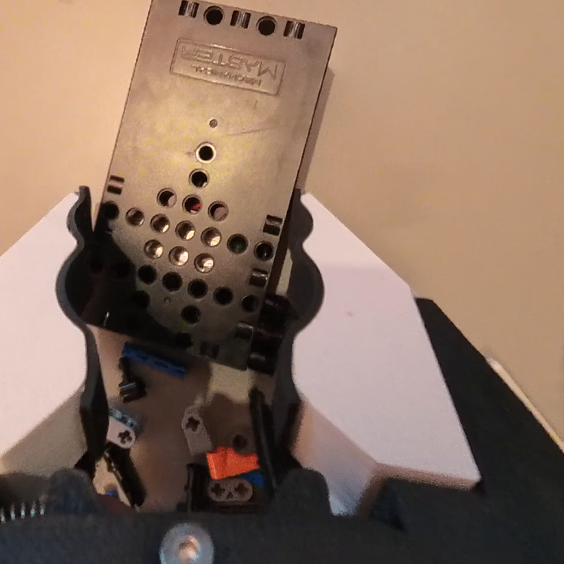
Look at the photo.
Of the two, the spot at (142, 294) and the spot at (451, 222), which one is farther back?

The spot at (451, 222)

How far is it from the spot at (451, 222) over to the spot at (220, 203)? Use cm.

7.9 cm

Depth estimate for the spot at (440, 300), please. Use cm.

16.4 cm

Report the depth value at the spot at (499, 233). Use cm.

16.3 cm

